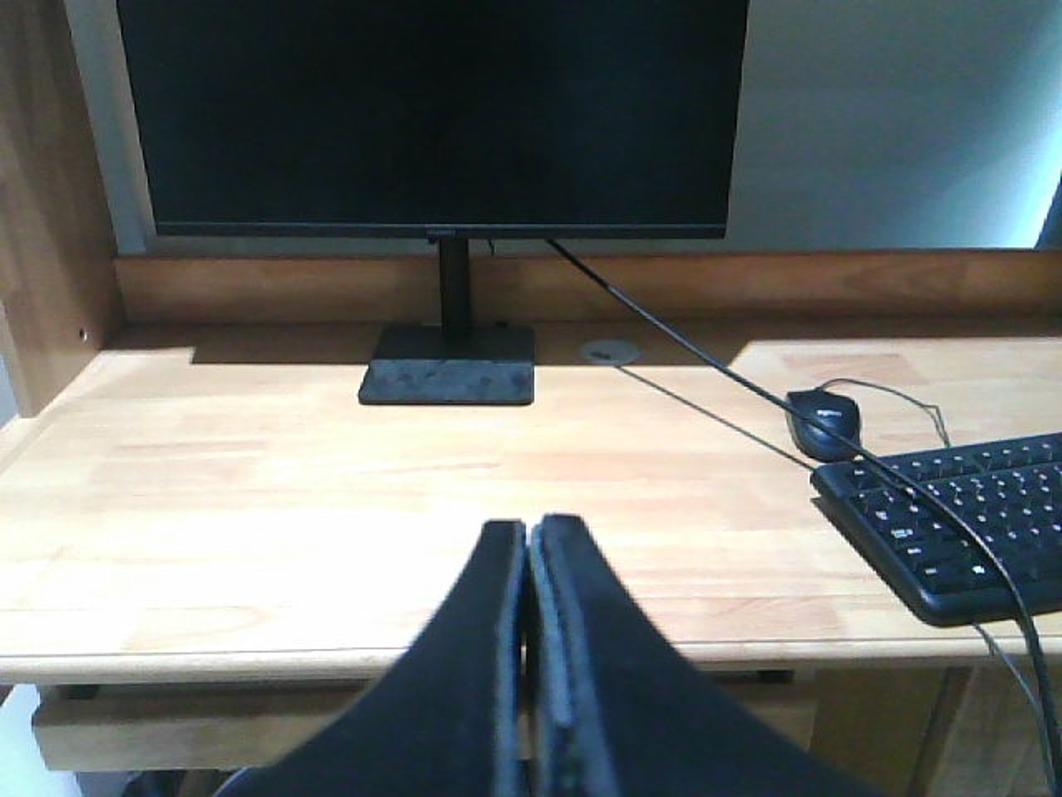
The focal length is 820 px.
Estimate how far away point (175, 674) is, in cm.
52.2
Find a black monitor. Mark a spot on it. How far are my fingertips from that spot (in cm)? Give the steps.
Where the fingertips would meet: at (530, 577), depth ≈ 12.0 cm
Black monitor: at (433, 117), depth ≈ 74.0 cm
Ahead = object depth − fingertip depth = 74.0 − 12.0 = 62.0 cm
Right of the fingertips ≈ -8.6 cm
Down from the fingertips ≈ -26.1 cm
Distance = √(ahead² + right² + down²) = √(62.0² + (-8.6)² + (-26.1)²) = 67.8 cm
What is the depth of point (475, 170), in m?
0.76
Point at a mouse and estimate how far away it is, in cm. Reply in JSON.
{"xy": [825, 420], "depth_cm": 73.4}
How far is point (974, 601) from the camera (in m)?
0.54
